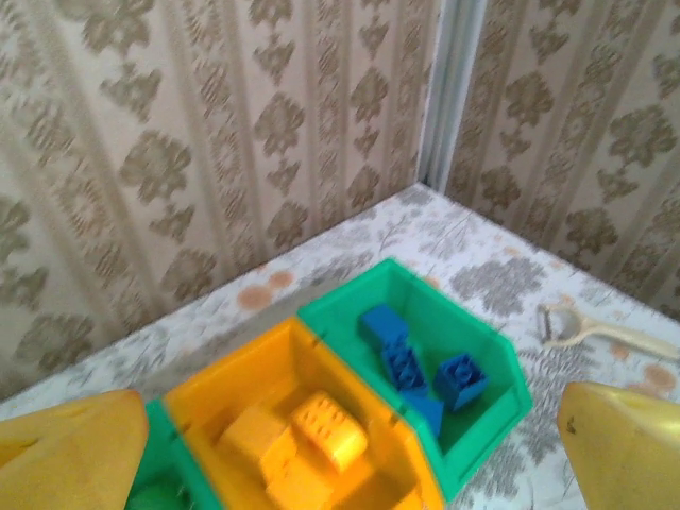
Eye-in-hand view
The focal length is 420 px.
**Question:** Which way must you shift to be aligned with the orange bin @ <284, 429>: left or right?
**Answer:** left

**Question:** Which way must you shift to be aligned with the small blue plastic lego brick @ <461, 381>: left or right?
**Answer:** right

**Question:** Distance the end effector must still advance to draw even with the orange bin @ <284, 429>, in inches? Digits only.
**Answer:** 5.7

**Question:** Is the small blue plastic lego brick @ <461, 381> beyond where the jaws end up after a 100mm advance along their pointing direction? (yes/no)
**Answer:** yes

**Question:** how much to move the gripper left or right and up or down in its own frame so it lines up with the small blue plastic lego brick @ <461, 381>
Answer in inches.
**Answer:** 4.0 to the right and 7.3 down

